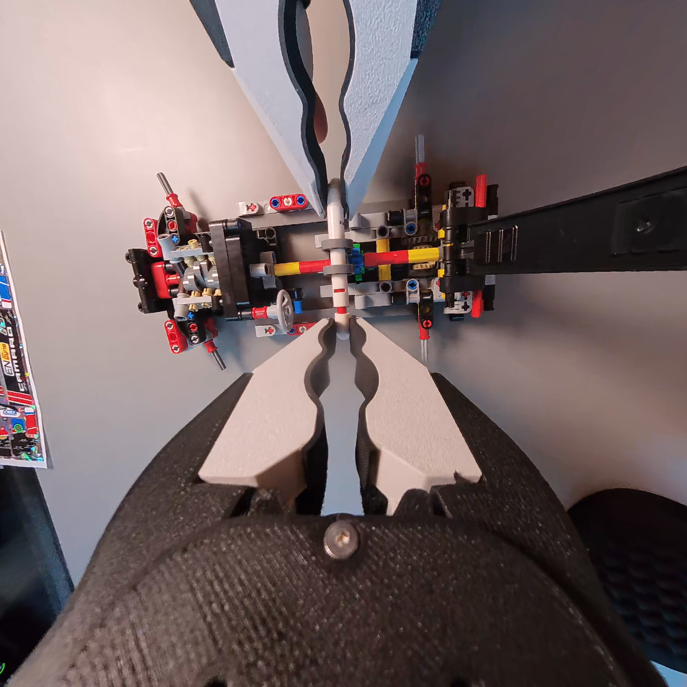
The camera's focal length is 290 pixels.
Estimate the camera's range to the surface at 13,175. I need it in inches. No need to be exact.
8 in.
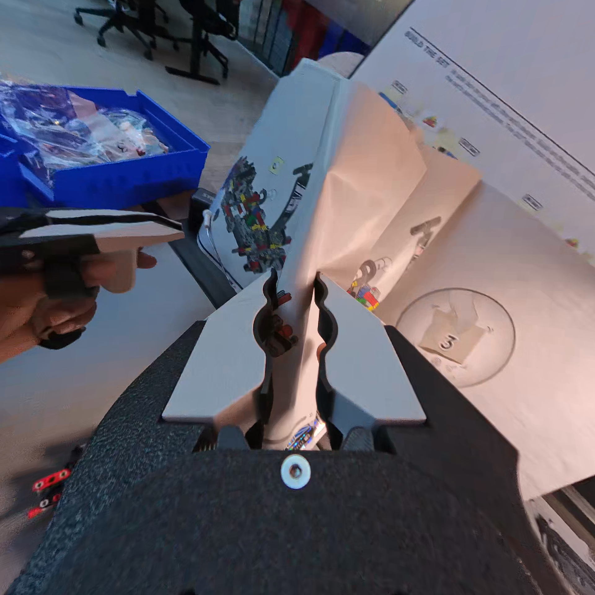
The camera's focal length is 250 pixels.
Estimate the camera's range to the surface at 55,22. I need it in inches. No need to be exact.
87 in.
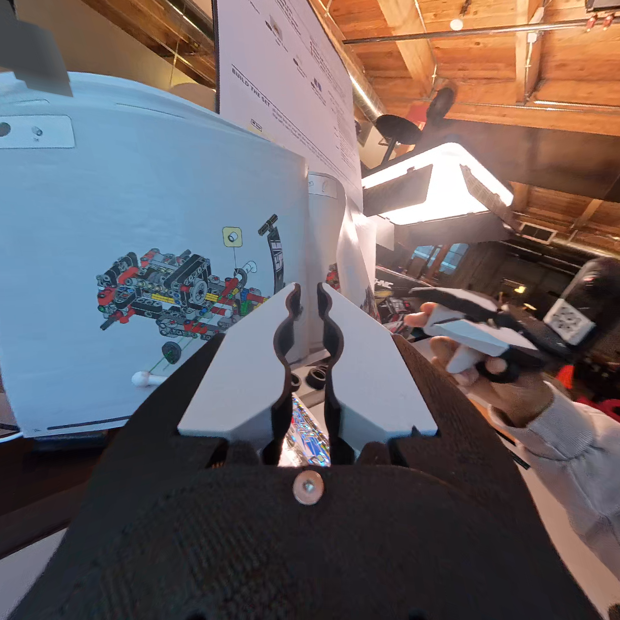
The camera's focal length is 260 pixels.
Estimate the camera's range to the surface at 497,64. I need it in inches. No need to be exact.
124 in.
